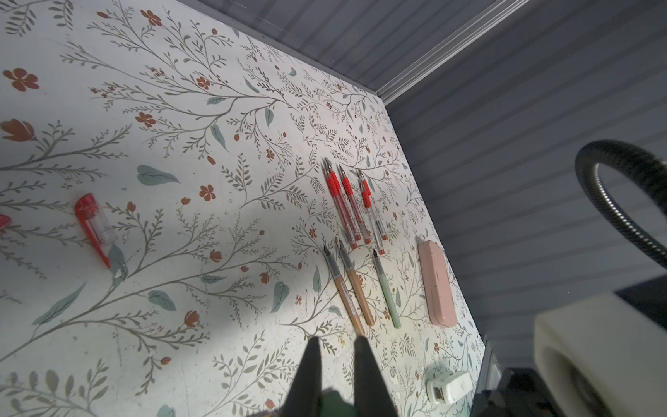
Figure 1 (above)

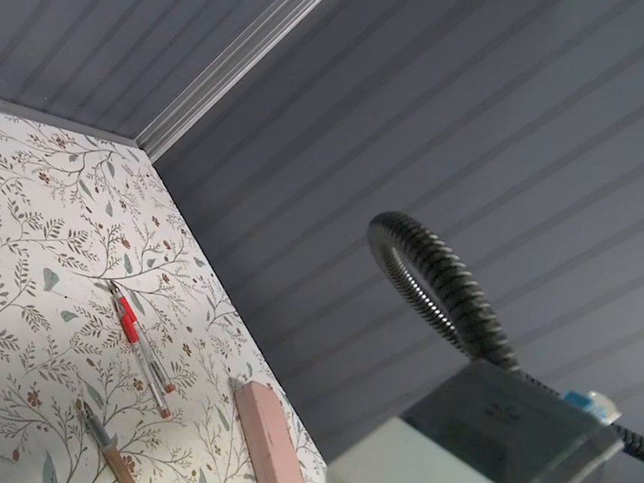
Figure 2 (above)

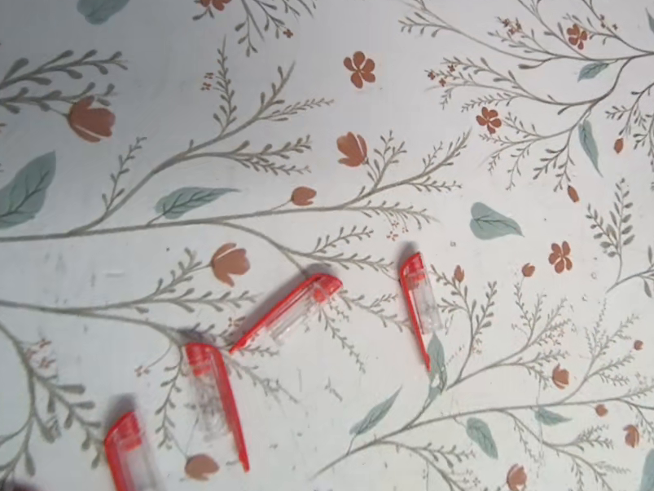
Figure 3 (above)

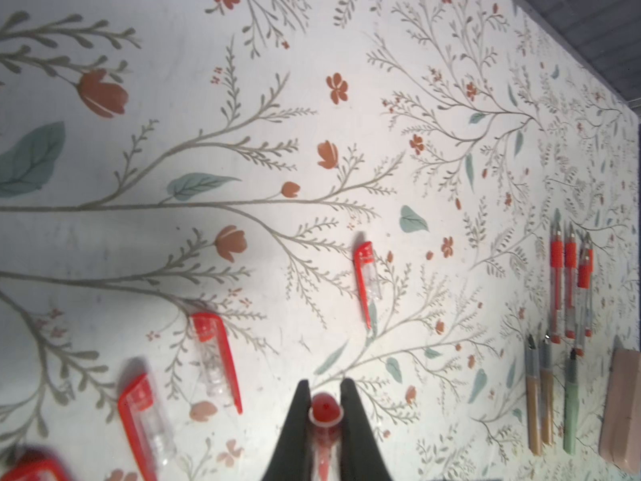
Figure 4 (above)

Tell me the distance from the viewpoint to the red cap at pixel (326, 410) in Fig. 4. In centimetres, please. 7.7
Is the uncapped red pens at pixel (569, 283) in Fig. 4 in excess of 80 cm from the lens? no
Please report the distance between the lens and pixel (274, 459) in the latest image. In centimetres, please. 6.3
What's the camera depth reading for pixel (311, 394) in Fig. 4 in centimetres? 15.7
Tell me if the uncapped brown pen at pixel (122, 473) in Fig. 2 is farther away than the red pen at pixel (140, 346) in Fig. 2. no
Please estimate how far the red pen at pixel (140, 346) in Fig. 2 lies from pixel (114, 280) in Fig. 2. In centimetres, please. 7.7
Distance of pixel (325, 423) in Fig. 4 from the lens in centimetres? 7.4
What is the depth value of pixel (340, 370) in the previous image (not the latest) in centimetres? 24.7
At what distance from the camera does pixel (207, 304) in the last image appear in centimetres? 12.7
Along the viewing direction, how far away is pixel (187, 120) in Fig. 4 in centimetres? 12.3
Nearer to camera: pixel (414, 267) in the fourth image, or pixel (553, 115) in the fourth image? pixel (414, 267) in the fourth image
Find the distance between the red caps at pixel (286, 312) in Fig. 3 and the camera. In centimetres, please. 24.3
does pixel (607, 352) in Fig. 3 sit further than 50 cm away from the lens no
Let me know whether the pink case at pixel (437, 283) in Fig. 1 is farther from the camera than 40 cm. yes
